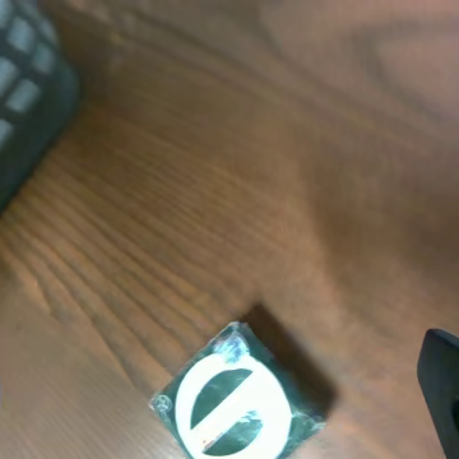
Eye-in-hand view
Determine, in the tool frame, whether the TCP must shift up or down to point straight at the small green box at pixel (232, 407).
down
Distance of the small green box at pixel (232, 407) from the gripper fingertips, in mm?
120
